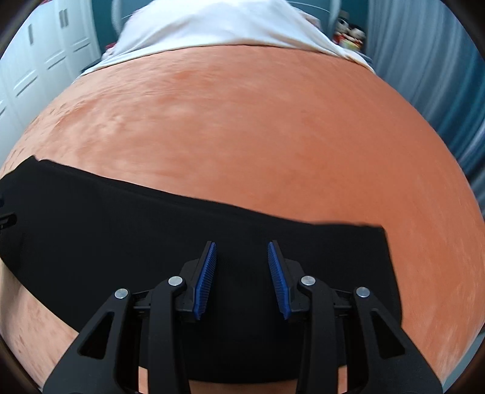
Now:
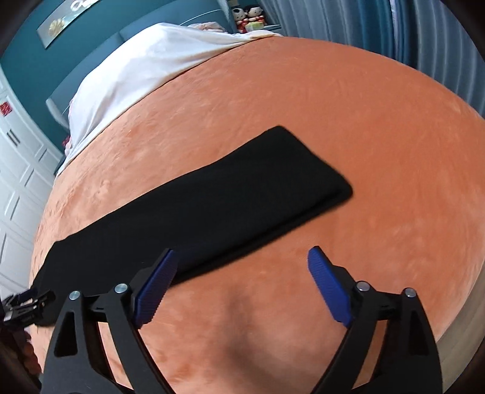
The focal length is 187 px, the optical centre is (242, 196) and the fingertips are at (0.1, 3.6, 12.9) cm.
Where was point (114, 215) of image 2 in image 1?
[107, 189]
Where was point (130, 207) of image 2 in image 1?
[137, 197]
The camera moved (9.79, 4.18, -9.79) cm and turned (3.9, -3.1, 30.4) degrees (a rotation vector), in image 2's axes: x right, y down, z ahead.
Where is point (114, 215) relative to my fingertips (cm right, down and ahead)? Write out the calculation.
In image 1: (107, 189)
Lens distortion: too large to triangulate
Depth by eye ≈ 27.1 cm
Right of the camera ≈ -22.5 cm
Down from the camera ≈ 3.3 cm
From the fingertips = (right, down, depth) - fingertips = (-22.5, 3.3, 27.1) - (0.1, 3.6, 12.9) = (-22.6, -0.3, 14.2) cm
Between the fingers? no
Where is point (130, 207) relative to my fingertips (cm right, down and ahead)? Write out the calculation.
In image 1: (137, 197)
Lens distortion: noticeable, but triangulation still works here
Without the rotation = (137, 197) rotated by (-3.9, 3.1, -30.4) degrees = (166, 259)
Shift in y = 259 - 207 = 52 px
Pixels from centre = 259 - 196 = 63 px
Depth = (focal length * move down - pixels from centre * move ahead) / shift = (187 * 4.18 - 63 * (-9.79)) / 52 = (781.66 - (-616.77)) / 52 = 1398.43 / 52 = 26.9 cm
Right of the camera ≈ -18.6 cm
Down from the camera ≈ 1.7 cm
From the fingertips = (right, down, depth) - fingertips = (-18.6, 1.7, 26.9) - (0.1, 3.6, 12.9) = (-18.7, -1.9, 14.0) cm
Between the fingers? no
